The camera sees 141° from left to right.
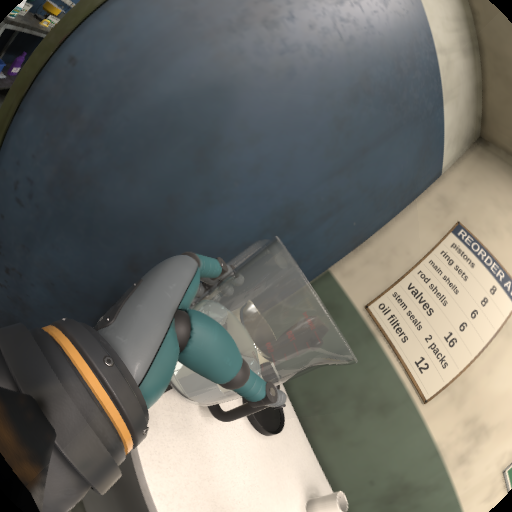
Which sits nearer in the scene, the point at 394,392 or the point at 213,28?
the point at 213,28

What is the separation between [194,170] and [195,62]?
0.748 ft

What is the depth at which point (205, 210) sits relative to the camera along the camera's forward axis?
0.479 m

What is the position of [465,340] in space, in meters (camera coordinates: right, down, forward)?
(0.706, 0.285, 0.404)

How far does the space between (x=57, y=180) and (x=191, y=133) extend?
31.3 cm

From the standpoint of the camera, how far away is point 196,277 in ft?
0.396

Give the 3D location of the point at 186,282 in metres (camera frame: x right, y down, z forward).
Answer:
(-0.038, 0.014, 0.109)

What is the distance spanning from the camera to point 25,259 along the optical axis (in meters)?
0.331

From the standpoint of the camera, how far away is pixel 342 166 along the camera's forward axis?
51.6 cm

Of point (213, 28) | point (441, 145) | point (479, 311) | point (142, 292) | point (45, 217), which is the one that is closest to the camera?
point (142, 292)

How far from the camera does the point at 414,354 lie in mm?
501

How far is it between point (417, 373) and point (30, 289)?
130.4cm

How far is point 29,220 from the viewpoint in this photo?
0.286 metres

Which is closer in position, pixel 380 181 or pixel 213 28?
pixel 213 28

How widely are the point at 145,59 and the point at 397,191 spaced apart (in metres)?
0.888

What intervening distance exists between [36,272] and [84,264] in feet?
0.644

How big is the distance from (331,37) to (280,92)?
0.201m

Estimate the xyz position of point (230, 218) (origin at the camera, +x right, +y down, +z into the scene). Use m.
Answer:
(-0.065, -0.095, 0.520)

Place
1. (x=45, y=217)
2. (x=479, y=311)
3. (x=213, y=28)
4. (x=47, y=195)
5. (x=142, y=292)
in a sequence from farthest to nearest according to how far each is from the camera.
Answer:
(x=479, y=311), (x=45, y=217), (x=47, y=195), (x=213, y=28), (x=142, y=292)

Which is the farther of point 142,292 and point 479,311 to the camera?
point 479,311

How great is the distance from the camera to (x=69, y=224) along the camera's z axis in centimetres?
35.2

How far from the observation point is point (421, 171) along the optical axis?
637 millimetres

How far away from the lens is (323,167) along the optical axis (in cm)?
50.1
